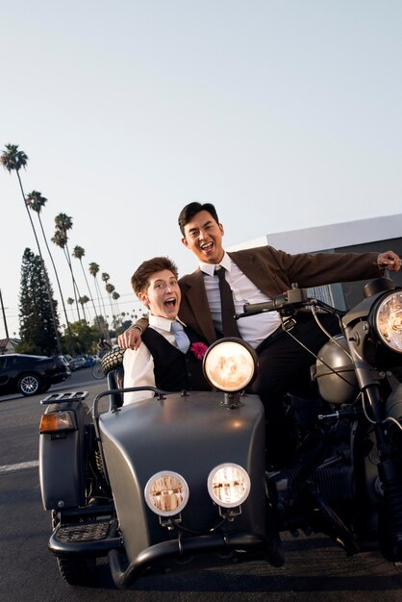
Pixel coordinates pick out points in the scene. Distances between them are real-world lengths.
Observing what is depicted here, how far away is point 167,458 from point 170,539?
0.92 feet

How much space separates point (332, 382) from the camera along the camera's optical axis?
119 inches

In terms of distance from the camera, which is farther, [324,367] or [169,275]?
[169,275]

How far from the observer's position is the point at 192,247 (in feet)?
14.6

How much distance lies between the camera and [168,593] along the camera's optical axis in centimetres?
358

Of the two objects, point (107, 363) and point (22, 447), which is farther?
point (22, 447)

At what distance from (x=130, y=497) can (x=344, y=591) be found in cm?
135

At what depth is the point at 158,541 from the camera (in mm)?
2445

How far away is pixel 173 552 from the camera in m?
2.32

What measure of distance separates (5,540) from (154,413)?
2.82 m

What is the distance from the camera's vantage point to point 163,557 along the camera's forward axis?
91.6 inches

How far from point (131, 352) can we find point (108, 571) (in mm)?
1375

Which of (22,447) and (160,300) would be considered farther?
(22,447)

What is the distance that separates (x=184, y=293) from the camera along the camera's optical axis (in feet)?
14.3

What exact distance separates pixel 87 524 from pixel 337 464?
4.05ft

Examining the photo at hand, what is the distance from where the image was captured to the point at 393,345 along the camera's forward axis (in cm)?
267

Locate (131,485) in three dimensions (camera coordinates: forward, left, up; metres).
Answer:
(2.52, 0.26, -0.68)

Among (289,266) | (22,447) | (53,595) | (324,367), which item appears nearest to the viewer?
(324,367)

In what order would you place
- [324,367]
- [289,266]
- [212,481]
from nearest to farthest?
[212,481] → [324,367] → [289,266]

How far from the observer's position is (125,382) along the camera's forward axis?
3.64 meters

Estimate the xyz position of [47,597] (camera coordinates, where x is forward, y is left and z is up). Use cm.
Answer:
(375, 84, -163)

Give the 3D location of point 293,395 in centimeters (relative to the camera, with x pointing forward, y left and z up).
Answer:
(364, -50, -51)

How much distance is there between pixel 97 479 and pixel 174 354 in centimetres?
90
